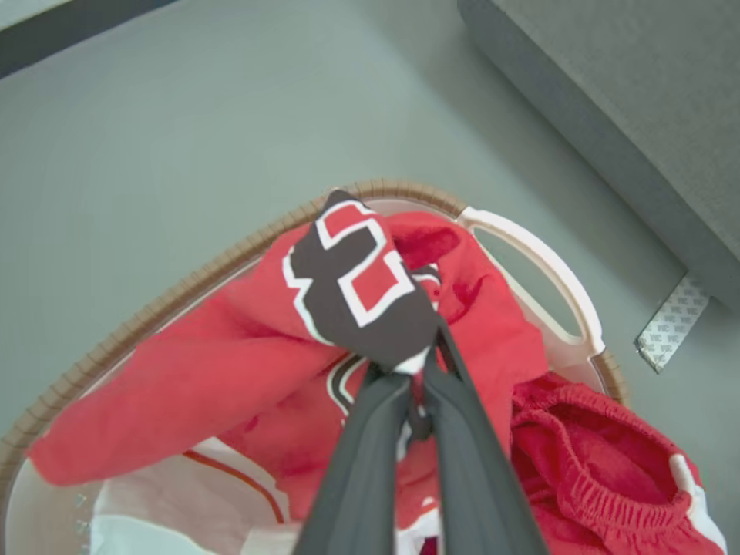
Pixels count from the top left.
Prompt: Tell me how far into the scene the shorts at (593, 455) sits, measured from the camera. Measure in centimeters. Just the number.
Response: 18.0

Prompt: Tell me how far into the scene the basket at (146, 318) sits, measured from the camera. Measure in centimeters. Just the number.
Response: 19.6

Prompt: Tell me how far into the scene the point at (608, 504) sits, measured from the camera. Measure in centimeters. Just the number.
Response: 14.9

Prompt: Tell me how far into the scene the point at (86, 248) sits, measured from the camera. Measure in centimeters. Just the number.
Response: 36.1

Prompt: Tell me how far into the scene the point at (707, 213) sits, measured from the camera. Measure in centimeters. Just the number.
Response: 29.1

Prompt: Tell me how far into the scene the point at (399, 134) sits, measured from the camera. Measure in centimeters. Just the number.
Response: 42.6

